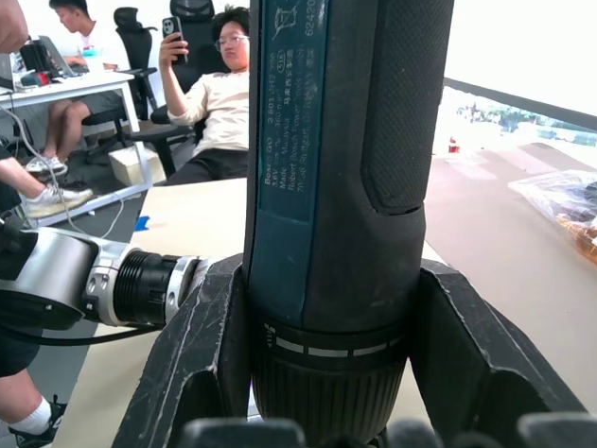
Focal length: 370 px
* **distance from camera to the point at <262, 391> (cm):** 8.6
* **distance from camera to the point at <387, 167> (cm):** 6.3
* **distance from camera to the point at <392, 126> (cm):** 6.2
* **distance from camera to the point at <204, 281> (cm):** 7.7
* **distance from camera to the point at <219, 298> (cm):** 7.0
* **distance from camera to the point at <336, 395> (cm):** 7.6
